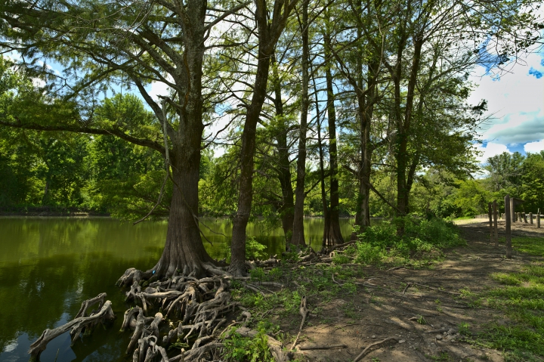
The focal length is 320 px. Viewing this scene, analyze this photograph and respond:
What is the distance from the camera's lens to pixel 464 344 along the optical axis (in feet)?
12.8

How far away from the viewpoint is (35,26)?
937 centimetres

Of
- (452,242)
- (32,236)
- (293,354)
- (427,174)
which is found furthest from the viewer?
(427,174)

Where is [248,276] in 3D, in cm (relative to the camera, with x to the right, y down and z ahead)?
(-62, 248, 842)

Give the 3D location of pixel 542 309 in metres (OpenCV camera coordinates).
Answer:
(4.01, 1.91, 4.81)

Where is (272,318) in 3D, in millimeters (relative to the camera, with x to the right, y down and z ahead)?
(6, 2255, 5312)

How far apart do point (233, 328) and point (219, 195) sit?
31.3 feet

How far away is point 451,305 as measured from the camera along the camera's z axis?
5301mm

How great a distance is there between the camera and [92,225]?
31844 millimetres

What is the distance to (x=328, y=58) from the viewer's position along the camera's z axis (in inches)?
528

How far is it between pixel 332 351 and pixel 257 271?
13.6 feet

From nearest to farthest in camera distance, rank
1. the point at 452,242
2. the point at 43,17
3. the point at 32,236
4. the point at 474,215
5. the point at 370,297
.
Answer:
1. the point at 370,297
2. the point at 43,17
3. the point at 452,242
4. the point at 32,236
5. the point at 474,215

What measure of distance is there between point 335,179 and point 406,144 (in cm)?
365

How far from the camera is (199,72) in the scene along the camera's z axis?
382 inches

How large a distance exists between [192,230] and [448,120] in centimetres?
1257

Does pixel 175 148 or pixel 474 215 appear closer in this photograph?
pixel 175 148

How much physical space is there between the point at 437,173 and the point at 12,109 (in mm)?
21582

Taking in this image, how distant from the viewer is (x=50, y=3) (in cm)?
940

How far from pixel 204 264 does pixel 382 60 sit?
882cm

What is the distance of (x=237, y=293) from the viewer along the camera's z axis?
7.13m

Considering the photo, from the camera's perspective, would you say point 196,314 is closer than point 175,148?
Yes

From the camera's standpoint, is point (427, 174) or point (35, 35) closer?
point (35, 35)

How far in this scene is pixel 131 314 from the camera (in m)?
6.82
